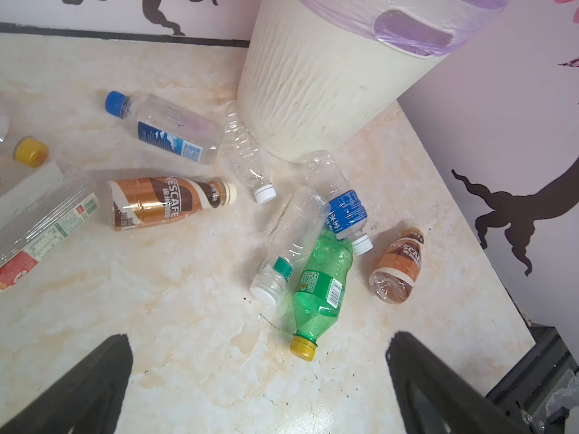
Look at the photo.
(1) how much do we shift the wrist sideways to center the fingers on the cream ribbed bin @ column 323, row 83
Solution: Right 8.3 cm
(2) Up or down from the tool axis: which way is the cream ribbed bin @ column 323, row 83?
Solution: Up
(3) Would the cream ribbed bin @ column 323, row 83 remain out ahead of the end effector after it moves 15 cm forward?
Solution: Yes
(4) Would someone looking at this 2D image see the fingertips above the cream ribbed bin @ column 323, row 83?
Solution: No
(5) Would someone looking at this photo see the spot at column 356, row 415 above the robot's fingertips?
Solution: No
